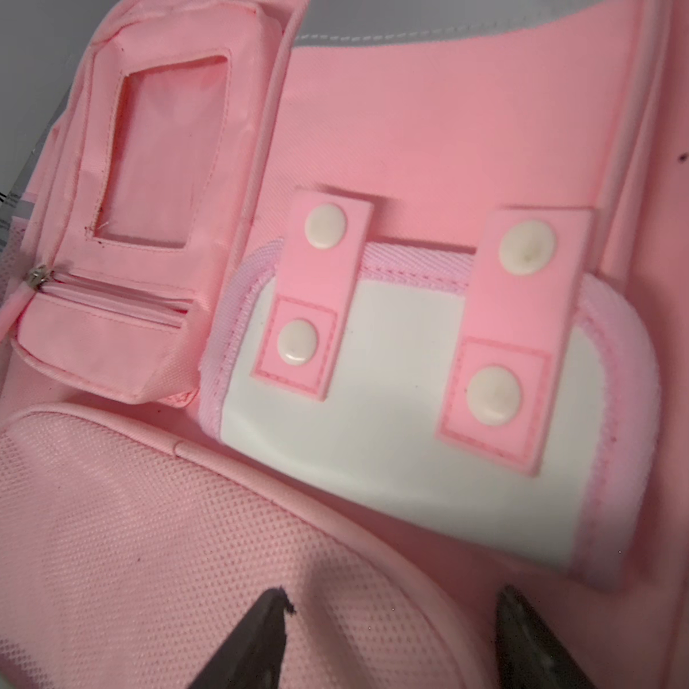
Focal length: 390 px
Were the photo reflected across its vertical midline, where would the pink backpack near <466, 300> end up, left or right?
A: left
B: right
A
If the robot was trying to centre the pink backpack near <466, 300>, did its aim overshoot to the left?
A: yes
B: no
A
